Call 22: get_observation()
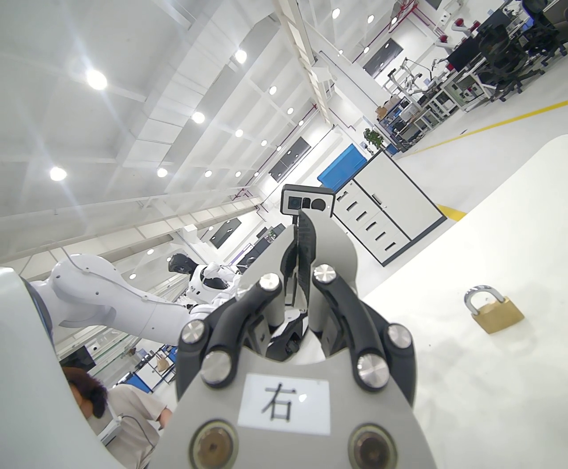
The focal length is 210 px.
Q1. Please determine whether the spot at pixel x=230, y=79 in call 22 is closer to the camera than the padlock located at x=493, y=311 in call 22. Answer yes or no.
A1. No

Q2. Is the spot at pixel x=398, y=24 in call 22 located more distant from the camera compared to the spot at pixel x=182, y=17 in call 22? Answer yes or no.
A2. Yes

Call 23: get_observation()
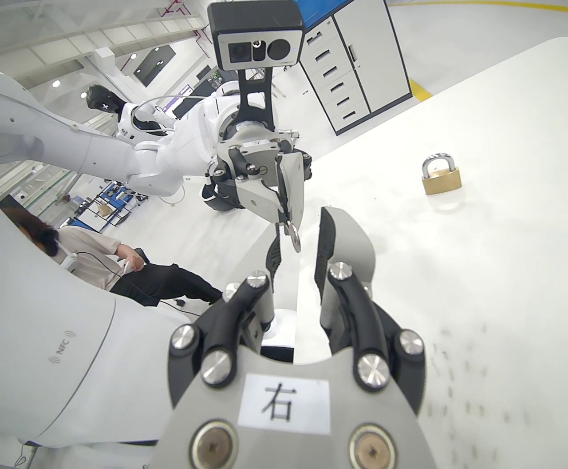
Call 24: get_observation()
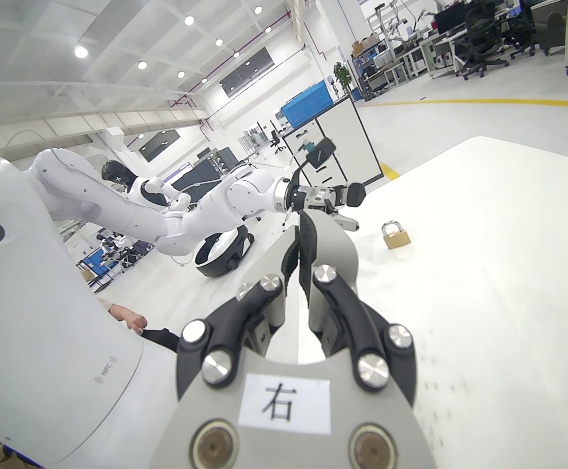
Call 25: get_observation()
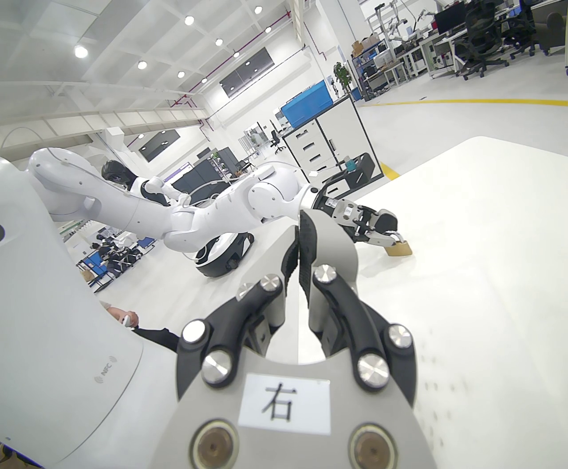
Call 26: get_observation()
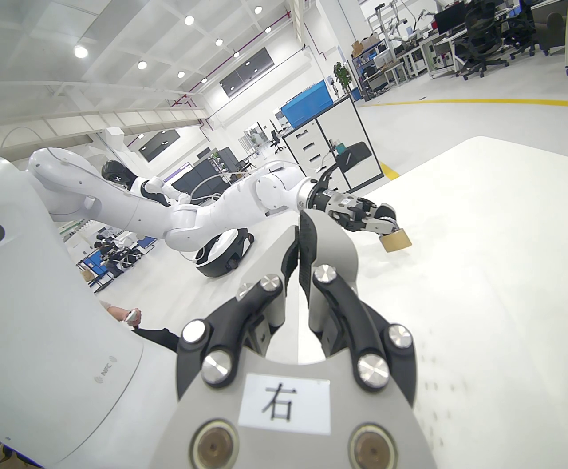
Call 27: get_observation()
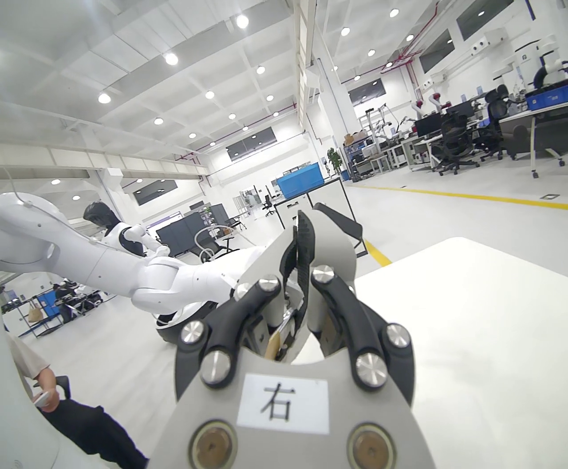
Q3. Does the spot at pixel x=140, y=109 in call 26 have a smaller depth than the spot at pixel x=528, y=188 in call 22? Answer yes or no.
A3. No

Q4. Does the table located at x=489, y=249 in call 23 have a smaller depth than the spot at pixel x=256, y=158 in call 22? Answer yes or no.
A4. Yes

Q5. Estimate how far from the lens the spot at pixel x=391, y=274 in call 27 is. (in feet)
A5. 1.9 ft

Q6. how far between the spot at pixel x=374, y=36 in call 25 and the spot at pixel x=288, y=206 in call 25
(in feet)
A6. 23.8 ft

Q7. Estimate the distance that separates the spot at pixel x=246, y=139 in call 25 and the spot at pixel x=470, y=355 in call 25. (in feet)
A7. 22.3 ft

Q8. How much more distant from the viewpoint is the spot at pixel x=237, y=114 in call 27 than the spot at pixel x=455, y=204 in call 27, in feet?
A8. 13.3 ft

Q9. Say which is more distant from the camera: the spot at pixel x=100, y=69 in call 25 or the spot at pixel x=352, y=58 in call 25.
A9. The spot at pixel x=352, y=58 in call 25

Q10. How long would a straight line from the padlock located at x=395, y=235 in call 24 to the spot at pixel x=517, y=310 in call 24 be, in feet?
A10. 0.7 ft

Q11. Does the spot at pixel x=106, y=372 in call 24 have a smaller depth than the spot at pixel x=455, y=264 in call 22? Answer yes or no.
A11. Yes

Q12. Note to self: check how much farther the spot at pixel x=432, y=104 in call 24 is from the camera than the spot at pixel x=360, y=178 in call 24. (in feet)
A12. 3.5 ft

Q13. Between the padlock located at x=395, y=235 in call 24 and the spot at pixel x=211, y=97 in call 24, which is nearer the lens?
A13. The padlock located at x=395, y=235 in call 24

